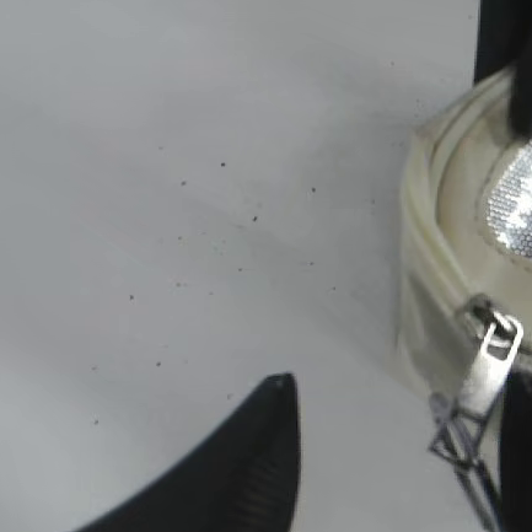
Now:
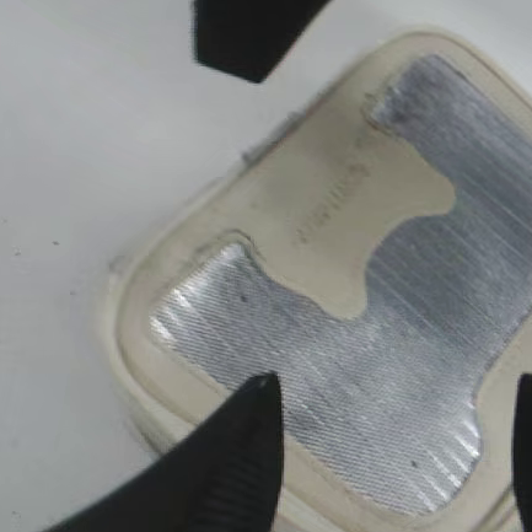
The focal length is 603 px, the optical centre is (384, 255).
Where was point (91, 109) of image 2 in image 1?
[230, 20]
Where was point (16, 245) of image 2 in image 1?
[183, 188]
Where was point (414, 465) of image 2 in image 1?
out of view
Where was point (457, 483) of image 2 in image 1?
out of view
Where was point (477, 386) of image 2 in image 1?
out of view
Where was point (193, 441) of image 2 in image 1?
on the gripper
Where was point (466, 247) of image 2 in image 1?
out of view
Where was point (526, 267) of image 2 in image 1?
out of view
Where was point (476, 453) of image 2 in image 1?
out of view
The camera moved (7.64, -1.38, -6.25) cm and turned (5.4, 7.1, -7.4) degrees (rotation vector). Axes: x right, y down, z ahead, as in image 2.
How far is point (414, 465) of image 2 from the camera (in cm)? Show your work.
Same point in image 1: out of view, so can't triangulate
Estimated depth ≈ 18.7 cm
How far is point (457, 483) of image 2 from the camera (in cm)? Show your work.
Same point in image 1: out of view, so can't triangulate
Estimated depth ≈ 18.7 cm
